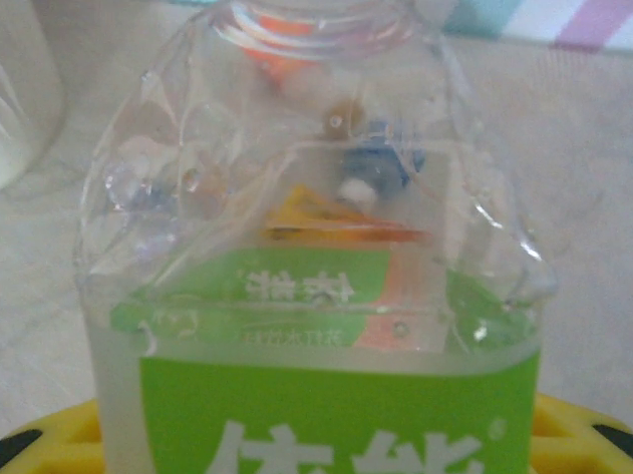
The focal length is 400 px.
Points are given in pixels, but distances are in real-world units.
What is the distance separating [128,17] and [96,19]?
3.2 centimetres

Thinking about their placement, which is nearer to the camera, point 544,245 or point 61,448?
point 61,448

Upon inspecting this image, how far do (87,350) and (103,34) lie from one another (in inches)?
12.84

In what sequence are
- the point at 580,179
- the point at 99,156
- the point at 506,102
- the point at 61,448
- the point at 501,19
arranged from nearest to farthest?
the point at 61,448, the point at 99,156, the point at 580,179, the point at 506,102, the point at 501,19

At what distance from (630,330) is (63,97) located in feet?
1.890

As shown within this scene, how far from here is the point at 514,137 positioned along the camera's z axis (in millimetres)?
464

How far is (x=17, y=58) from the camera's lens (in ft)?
0.883

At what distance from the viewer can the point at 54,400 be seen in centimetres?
25.9

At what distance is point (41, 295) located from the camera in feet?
0.936

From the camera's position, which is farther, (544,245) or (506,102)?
(506,102)

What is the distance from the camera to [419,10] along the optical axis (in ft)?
1.636

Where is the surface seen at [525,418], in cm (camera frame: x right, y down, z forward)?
(3.6, 3.1, 6.8)

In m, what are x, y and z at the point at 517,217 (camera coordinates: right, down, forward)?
(0.210, -0.020, 0.414)

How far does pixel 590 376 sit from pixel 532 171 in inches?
8.64

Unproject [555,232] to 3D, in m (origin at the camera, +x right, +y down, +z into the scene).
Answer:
(0.250, -0.004, 0.414)

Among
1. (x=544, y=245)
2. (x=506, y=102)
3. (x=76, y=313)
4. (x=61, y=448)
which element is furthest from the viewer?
(x=506, y=102)

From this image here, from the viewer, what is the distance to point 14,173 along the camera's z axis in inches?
12.35

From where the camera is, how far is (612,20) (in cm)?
55.0

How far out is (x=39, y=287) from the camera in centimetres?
28.7

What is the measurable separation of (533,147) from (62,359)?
1.675ft

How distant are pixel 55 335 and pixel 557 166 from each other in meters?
0.522

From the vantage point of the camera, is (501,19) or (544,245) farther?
(501,19)

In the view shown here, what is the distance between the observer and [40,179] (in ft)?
1.060
